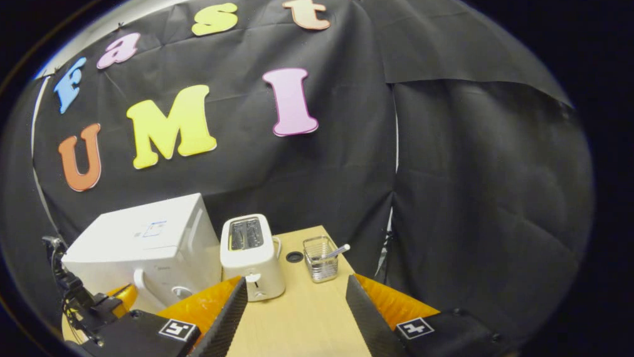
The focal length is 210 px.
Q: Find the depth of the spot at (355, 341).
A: About 270 millimetres.
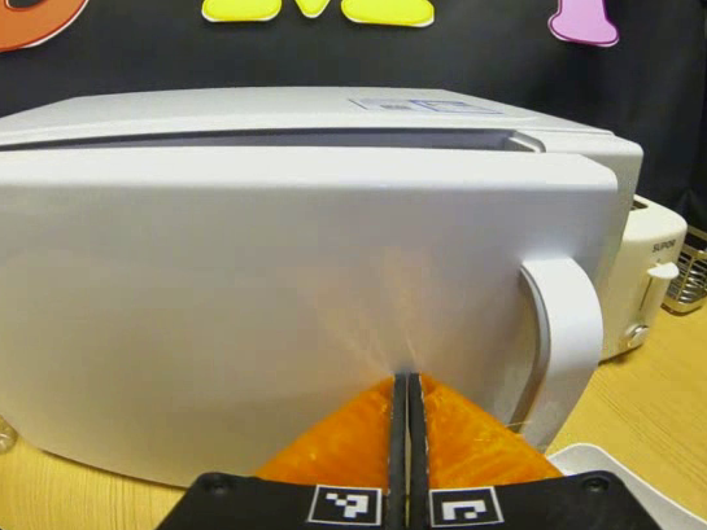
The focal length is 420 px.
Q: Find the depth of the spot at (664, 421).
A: About 253 millimetres.
